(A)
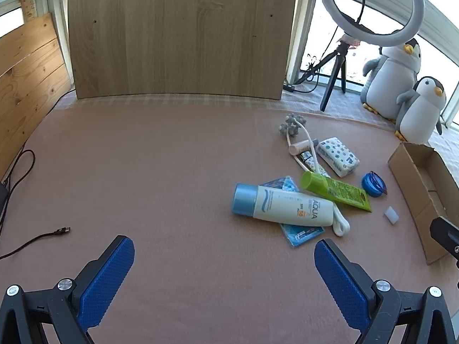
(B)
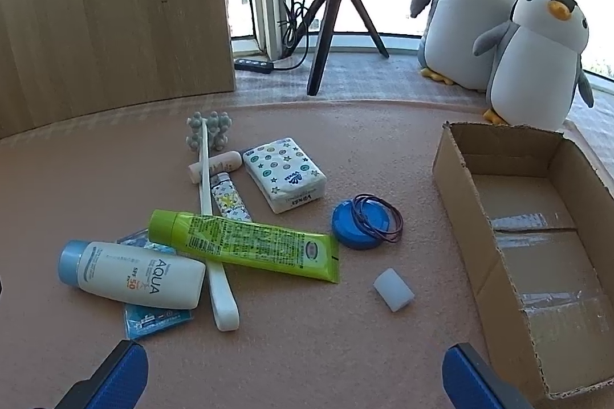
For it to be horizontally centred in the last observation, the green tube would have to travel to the right.
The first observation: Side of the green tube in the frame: right.
